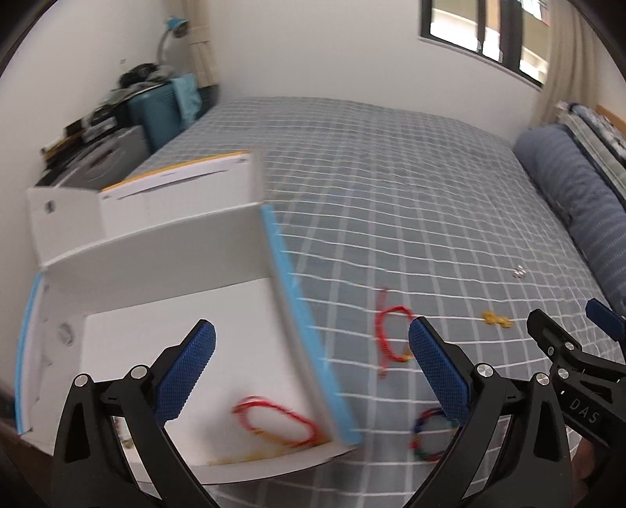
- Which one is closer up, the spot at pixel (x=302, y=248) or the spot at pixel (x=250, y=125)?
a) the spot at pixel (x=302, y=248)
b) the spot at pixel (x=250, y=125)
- a
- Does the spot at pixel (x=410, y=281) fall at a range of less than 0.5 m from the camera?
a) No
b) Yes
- b
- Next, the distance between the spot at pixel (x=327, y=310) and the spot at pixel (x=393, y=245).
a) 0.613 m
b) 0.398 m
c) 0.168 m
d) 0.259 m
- c
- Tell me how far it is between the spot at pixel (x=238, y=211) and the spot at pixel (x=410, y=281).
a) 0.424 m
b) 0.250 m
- b
